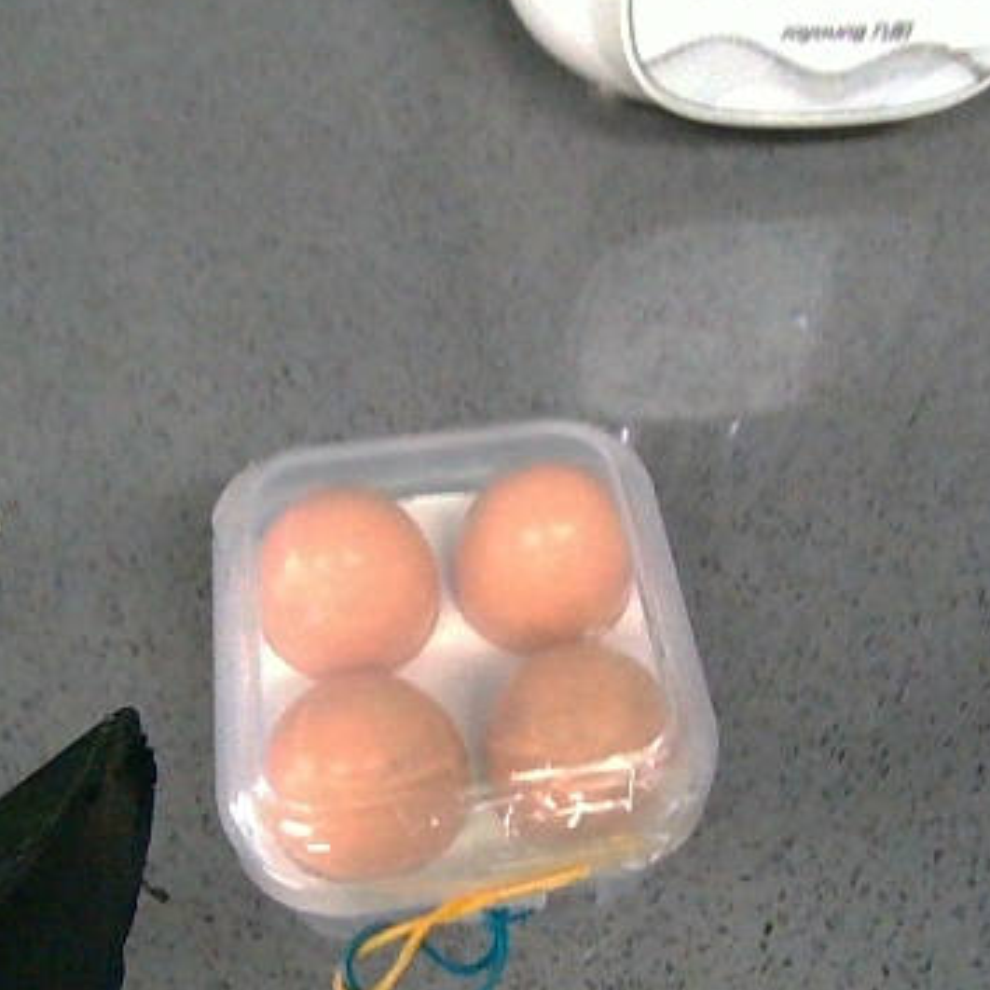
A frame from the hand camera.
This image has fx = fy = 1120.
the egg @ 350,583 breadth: 3.8 centimetres
